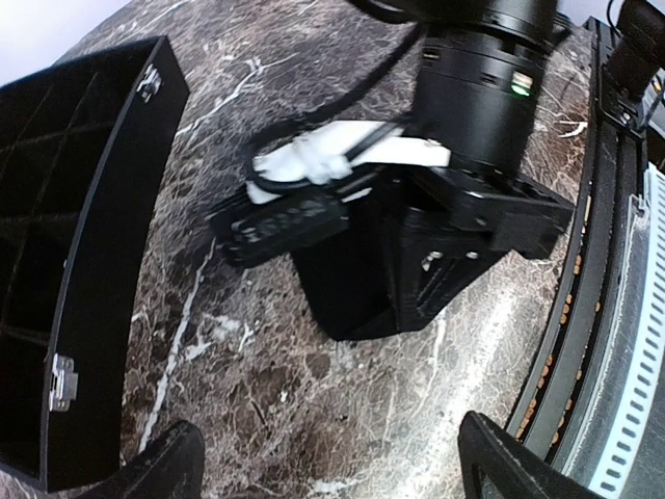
Please tell me the depth of pixel 167,345 as seen from the camera. Measure in inches.
Answer:
8.8
Could you figure out which of pixel 502,27 and pixel 553,73 is farther away?
Answer:
pixel 553,73
How far does the camera sit from pixel 32,346, in inches?
Answer:
7.5
Give me the direct distance from pixel 309,346 to pixel 32,346. Measure in inches.
Answer:
8.0
